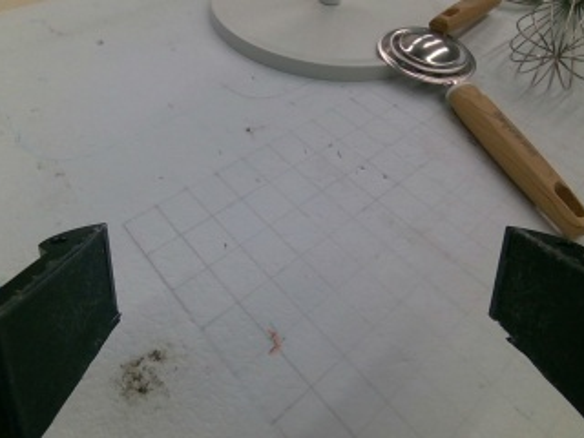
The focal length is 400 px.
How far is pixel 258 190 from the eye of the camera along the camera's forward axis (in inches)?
8.70

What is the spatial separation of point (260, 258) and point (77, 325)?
12.3cm

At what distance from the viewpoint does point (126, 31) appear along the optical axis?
311mm

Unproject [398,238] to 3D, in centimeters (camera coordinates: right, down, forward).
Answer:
(5.5, 1.0, 21.1)

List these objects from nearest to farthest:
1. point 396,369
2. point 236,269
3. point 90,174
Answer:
point 396,369, point 236,269, point 90,174

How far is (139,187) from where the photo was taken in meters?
0.214

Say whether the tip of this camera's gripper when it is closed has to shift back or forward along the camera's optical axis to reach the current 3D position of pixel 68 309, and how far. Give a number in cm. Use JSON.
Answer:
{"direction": "back", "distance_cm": 4.3}

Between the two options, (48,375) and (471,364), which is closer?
(48,375)

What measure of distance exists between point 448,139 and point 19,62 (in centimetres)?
30.6

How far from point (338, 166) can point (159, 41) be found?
0.185 metres

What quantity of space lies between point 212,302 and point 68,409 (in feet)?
0.226

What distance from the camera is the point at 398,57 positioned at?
0.292 metres

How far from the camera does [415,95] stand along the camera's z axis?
292mm

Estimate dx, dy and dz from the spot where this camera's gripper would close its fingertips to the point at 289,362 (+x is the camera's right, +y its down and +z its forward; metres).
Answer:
(-0.002, 0.052, 0.051)

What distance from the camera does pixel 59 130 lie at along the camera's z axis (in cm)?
23.5

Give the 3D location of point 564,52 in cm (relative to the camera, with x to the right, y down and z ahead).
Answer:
(23.2, -14.2, 35.3)

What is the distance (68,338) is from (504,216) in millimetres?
226

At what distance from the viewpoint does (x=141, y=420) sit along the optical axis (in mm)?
145

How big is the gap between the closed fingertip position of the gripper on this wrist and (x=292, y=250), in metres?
0.086

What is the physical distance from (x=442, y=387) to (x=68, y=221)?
191 mm

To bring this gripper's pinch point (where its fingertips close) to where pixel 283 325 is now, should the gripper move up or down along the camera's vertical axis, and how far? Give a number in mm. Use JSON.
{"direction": "down", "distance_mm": 40}

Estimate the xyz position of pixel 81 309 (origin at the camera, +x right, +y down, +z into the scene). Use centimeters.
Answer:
(-4.2, 1.8, 7.5)

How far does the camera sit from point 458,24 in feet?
1.014

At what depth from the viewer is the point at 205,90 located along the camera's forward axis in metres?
0.272

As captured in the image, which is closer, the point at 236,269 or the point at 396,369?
the point at 396,369

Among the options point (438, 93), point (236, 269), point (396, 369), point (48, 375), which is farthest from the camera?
point (438, 93)

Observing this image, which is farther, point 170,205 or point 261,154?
point 261,154
